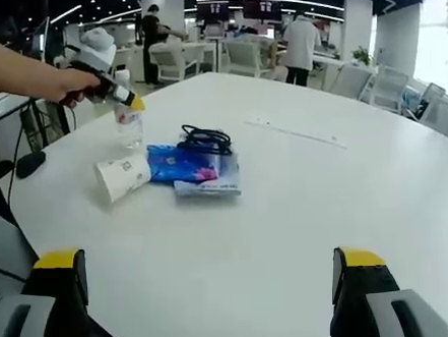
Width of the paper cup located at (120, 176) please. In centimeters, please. Roughly 5.4 centimeters
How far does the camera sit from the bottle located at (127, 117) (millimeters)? Roughly 433 millimeters
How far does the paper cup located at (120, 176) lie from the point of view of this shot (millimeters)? Roughly 315 millimeters
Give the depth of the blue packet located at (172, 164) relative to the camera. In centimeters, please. Roughly 38.9 centimeters
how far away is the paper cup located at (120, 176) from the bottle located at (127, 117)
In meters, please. Roughly 0.170 meters
